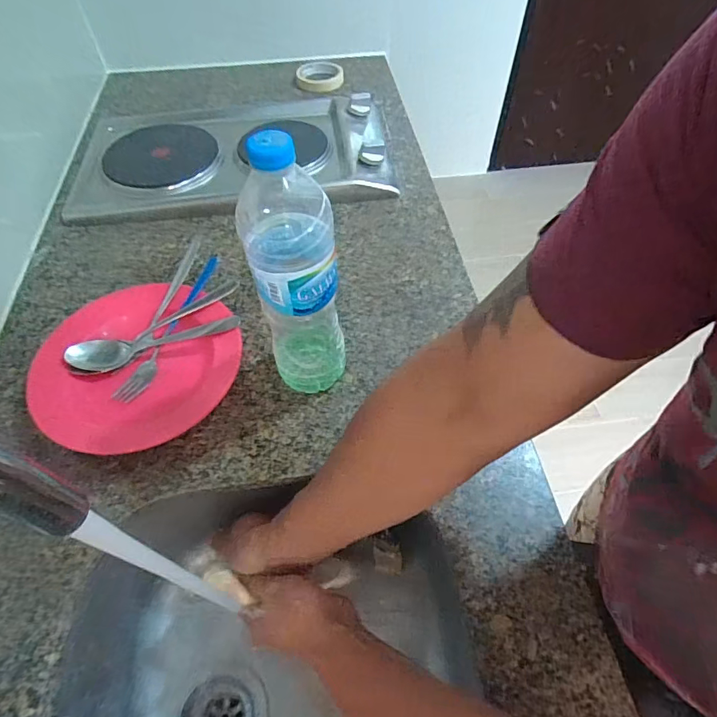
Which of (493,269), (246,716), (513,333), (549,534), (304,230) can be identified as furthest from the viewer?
(493,269)

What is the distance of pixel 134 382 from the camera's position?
1.620ft

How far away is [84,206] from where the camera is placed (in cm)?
66.9

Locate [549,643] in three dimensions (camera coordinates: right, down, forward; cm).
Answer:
(15.3, 22.9, 36.6)

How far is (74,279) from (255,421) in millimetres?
334

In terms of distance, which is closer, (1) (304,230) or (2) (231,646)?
(1) (304,230)

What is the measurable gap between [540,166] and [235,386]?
2.103 metres

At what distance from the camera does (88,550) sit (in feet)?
1.348

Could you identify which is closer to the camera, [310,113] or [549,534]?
[549,534]

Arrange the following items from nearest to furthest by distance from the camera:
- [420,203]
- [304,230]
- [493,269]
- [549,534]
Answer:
[304,230] < [549,534] < [420,203] < [493,269]

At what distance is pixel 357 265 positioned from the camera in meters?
0.619

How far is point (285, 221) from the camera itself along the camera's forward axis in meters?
0.332

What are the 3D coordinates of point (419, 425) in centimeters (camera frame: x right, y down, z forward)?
(4.5, 4.9, 33.3)

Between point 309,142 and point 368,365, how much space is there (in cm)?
42.7

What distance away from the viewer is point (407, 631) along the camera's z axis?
0.537 metres

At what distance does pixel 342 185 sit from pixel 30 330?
45.5 centimetres

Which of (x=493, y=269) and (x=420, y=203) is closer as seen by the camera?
(x=420, y=203)

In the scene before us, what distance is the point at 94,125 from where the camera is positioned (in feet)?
2.616

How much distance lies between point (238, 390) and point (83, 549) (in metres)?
0.202

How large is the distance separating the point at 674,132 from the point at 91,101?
0.972m

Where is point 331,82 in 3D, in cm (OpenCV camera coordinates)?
(-5.3, -53.8, 88.7)

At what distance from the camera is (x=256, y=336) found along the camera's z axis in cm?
55.0

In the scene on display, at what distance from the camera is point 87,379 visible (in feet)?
1.604
